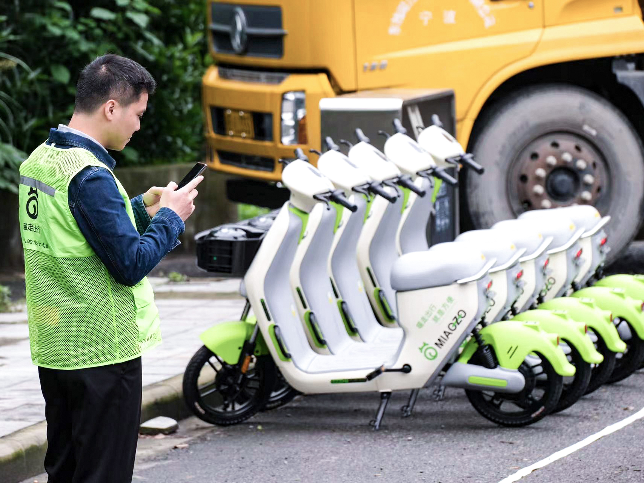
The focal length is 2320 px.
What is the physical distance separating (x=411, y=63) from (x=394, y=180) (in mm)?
4844

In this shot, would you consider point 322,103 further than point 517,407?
Yes

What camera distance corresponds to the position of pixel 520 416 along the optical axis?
1036 cm

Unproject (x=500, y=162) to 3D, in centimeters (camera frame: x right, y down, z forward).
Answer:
(126, -56, 1647)

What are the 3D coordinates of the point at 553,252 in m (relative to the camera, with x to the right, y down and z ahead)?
(1.16, 0.05, 11.67)

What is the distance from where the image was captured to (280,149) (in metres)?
16.5

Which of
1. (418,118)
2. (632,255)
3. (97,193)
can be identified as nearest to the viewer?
(97,193)

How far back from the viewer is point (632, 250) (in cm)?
2086

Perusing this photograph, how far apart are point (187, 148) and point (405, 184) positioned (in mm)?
12341

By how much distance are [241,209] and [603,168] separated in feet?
28.7

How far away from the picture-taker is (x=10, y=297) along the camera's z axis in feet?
55.4

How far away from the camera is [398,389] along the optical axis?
10.6 meters

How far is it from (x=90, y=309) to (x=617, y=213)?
34.7 ft

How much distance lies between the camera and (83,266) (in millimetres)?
6455

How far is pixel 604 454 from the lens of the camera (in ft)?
31.4

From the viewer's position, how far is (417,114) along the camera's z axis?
15.0m

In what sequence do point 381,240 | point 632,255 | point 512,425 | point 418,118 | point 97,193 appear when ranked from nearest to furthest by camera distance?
1. point 97,193
2. point 512,425
3. point 381,240
4. point 418,118
5. point 632,255

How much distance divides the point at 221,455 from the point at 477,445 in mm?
1113

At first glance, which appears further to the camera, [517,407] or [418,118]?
[418,118]

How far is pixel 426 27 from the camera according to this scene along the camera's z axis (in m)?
16.1

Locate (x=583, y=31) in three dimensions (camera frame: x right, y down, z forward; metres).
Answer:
(1.83, -1.47, 16.22)

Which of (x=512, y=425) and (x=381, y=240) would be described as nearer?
(x=512, y=425)

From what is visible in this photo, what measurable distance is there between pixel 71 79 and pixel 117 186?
15059 millimetres
